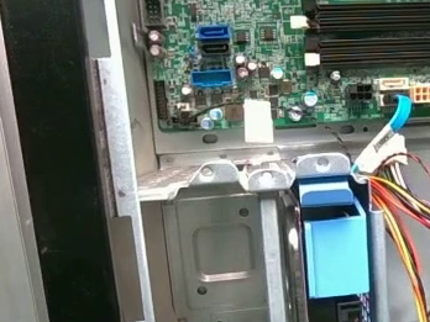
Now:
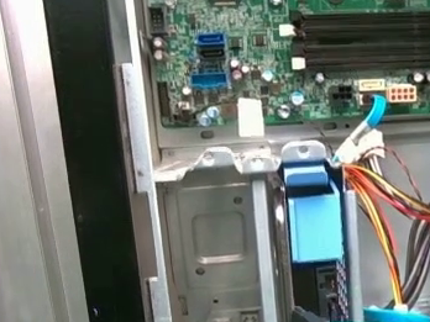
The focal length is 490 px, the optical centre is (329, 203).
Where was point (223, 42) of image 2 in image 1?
[227, 36]
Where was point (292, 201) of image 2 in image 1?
[309, 225]
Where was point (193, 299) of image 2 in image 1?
[194, 321]
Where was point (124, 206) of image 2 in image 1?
[100, 232]
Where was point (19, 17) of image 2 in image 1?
hidden
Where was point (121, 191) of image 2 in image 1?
[97, 215]
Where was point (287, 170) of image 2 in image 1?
[303, 187]
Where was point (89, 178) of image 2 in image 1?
[56, 200]
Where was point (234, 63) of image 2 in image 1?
[239, 59]
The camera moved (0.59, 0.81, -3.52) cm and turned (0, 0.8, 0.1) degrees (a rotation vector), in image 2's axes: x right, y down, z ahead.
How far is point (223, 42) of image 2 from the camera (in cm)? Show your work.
Match in image 1: (227, 36)
Lens distortion: small
Corrected for the turn = (227, 36) rotated by (0, -0.8, -0.1) degrees = (220, 36)
Parallax in y = 36 - 42 = -6 px, too small to triangulate
Estimated depth ≈ 31.4 cm
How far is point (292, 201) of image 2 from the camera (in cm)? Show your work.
Match in image 1: (309, 225)
Lens distortion: small
Corrected for the turn = (309, 225) rotated by (0, -0.8, -0.1) degrees = (302, 225)
Parallax in y = 225 - 201 = 24 px
Pixels from centre = 225 - 203 = 22 px
Depth = (focal length * move down - pixels from centre * move ahead) / parallax = (490 * 0.81 - 22 * (-3.52)) / 24 = (396.9 - (-77.44)) / 24 = 474.34 / 24 = 19.8 cm
